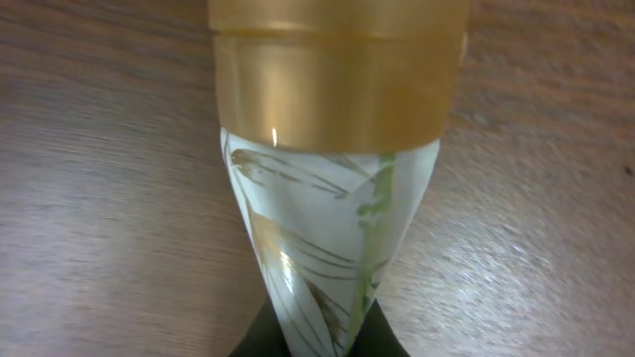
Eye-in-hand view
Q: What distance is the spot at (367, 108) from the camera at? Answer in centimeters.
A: 9.3
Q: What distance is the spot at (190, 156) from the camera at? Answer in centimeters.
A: 10.9
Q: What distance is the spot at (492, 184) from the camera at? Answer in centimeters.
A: 10.3
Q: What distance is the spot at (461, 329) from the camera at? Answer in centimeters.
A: 12.3
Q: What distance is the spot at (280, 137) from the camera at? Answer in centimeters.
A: 9.5
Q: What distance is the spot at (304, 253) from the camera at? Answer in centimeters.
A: 8.0
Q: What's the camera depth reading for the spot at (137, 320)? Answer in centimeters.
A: 13.6
